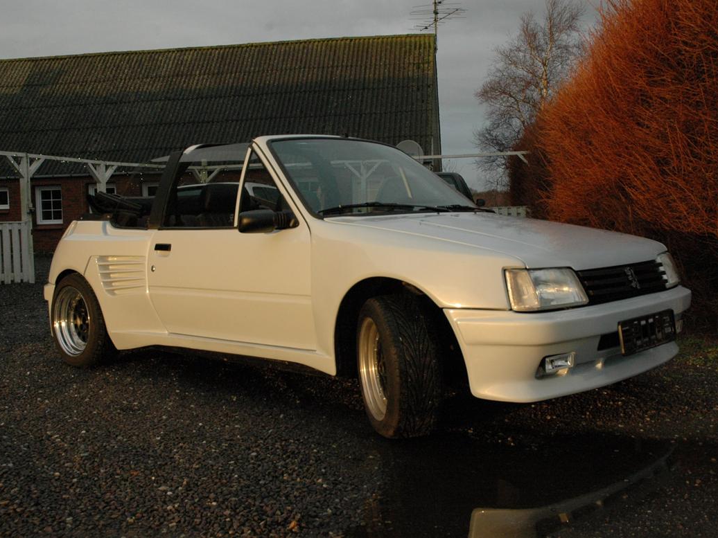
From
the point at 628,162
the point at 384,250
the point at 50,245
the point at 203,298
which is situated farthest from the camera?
the point at 50,245

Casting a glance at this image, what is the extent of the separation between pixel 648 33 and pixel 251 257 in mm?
4185

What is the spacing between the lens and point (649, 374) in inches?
212

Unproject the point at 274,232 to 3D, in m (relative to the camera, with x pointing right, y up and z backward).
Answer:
(-0.49, 0.21, -4.51)

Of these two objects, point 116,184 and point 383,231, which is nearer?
point 383,231

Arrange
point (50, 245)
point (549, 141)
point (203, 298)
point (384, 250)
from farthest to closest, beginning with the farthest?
point (50, 245), point (549, 141), point (203, 298), point (384, 250)

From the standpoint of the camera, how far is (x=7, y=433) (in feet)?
14.3

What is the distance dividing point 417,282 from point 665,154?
368cm

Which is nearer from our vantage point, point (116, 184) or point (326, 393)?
point (326, 393)

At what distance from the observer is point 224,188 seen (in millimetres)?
5524

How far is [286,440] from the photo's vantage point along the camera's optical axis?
161 inches

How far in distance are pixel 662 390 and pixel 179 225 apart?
3410 mm

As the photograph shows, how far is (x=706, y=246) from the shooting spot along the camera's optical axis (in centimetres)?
648

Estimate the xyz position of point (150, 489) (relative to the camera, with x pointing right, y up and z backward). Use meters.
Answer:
(-0.92, -0.98, -3.40)

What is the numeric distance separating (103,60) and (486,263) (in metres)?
31.5

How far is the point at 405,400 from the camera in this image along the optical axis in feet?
12.2

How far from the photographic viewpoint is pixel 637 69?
672cm

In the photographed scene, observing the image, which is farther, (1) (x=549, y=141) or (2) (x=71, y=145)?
(2) (x=71, y=145)

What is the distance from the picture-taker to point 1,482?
138 inches

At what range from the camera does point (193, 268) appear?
4.99 meters

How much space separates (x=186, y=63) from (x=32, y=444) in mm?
28630

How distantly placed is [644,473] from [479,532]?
3.28 feet

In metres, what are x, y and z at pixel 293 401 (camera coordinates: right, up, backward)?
(-0.41, -0.84, -4.88)
